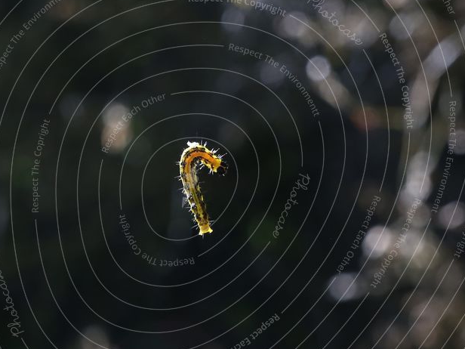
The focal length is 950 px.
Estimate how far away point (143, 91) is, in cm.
18.4
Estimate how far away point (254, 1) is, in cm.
18.3
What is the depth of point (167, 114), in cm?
18.5
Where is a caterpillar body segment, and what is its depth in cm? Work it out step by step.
Location: (192, 182)
Opposite edges: (197, 142), (201, 235)
Apparent size = √((201 − 197)² + (235 − 142)²) = 93 px
Physical size ≈ 1.8 cm
Distance = focal length × physical size ÷ apparent size = 950 × 1.8 ÷ 93 = 18.4 cm
